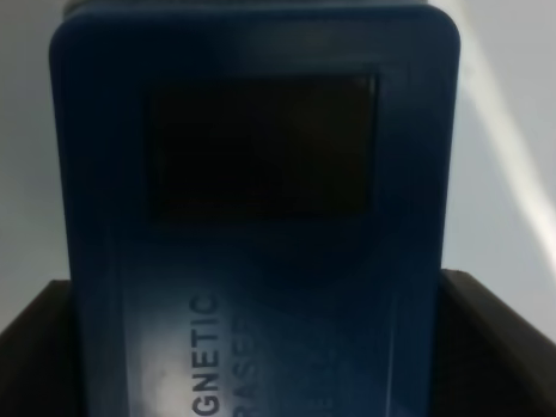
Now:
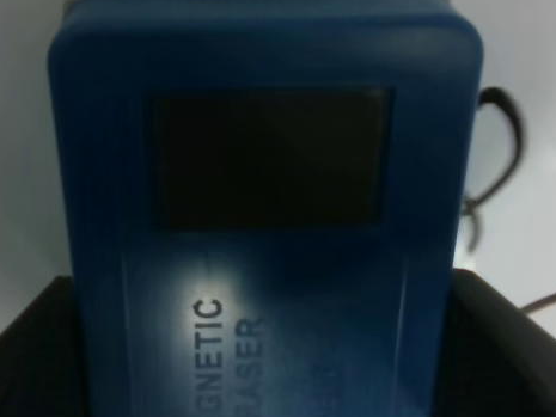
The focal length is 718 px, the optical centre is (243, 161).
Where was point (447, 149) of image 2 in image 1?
moved
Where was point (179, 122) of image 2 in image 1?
moved
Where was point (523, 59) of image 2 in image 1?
out of view
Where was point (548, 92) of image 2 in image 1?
out of view
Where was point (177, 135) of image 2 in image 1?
moved
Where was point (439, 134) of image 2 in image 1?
moved
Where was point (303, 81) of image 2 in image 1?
moved
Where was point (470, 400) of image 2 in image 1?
on the gripper
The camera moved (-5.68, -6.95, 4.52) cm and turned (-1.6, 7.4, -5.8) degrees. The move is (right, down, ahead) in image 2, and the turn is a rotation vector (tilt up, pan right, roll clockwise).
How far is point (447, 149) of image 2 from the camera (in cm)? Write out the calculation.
In image 1: it moved, so can't triangulate
Estimated depth: about 9.5 cm
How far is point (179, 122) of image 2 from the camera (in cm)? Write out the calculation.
In image 1: it moved, so can't triangulate
Estimated depth: about 9.2 cm
